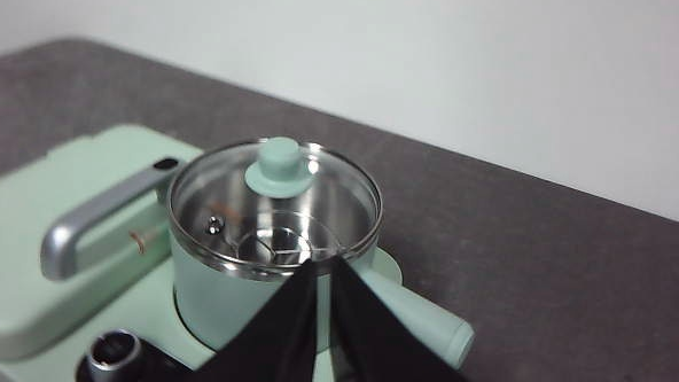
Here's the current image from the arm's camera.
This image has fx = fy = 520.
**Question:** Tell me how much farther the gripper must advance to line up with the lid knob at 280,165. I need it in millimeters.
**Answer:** 225

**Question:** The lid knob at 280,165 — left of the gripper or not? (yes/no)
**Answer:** Yes.

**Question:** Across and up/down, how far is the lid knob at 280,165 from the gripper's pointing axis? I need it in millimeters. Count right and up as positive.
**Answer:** -29, -67

